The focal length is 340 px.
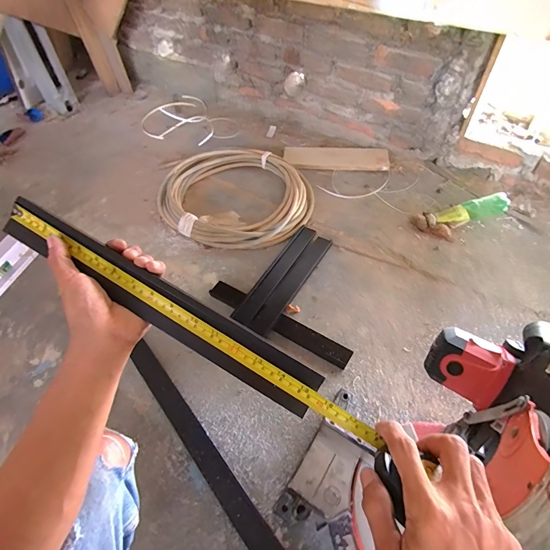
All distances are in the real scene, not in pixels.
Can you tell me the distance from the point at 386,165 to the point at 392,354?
652 mm

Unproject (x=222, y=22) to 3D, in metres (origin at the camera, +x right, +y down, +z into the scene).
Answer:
(-0.175, -0.838, 1.142)

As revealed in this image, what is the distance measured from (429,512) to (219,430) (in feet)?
1.726

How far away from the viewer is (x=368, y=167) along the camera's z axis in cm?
113.1

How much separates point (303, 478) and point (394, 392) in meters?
0.263

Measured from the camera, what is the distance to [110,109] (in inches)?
53.80

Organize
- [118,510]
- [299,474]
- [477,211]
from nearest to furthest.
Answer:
[118,510]
[299,474]
[477,211]

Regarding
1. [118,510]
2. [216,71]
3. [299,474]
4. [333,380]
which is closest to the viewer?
[118,510]

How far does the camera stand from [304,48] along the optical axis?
1.086 metres

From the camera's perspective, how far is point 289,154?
1.183 metres

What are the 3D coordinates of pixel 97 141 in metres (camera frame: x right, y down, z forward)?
(-0.650, -0.489, 1.262)

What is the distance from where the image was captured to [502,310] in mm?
822

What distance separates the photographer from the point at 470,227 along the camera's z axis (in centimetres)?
97.3

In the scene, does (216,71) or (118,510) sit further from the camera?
(216,71)

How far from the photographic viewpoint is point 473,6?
0.257 meters

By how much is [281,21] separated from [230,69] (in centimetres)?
28.9

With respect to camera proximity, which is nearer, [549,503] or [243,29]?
[549,503]

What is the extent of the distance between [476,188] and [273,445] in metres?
0.980

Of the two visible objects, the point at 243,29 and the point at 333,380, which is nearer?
the point at 333,380

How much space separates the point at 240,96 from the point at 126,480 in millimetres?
1305

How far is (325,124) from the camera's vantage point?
1.235 meters

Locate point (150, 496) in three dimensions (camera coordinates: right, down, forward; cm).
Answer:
(-22.0, 39.3, 61.1)

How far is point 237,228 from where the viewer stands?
0.971m
